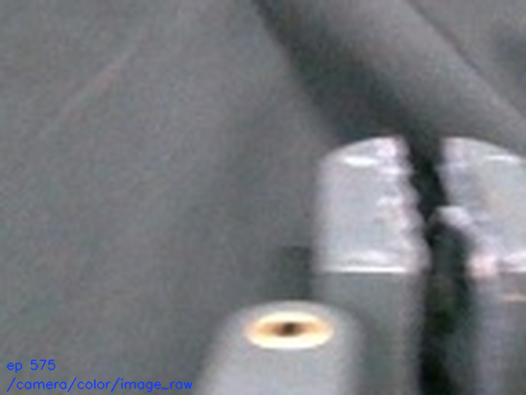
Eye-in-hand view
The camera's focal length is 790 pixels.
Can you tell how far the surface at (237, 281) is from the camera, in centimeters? 11.5 centimeters
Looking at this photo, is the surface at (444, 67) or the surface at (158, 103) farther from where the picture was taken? The surface at (158, 103)
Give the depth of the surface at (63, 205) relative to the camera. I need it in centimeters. 13.9 centimeters
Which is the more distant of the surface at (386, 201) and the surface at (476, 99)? The surface at (476, 99)
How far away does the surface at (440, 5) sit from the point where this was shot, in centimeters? 14.9 centimeters
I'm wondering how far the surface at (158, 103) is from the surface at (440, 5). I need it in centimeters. 5.7 centimeters
